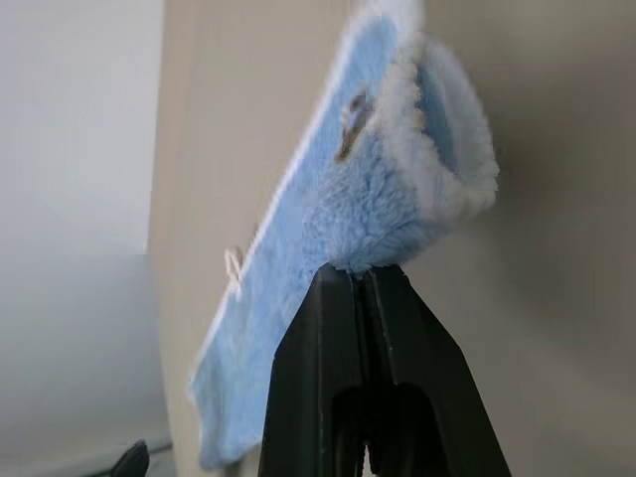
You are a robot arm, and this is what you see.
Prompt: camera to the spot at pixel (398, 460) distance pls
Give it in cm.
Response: 6

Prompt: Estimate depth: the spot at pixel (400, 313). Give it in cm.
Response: 7

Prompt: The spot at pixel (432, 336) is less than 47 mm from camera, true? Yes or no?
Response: No

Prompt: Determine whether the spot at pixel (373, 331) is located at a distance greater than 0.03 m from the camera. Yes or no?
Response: Yes

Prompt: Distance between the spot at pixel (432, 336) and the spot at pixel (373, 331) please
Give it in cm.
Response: 1

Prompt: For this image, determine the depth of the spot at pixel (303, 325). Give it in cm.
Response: 7

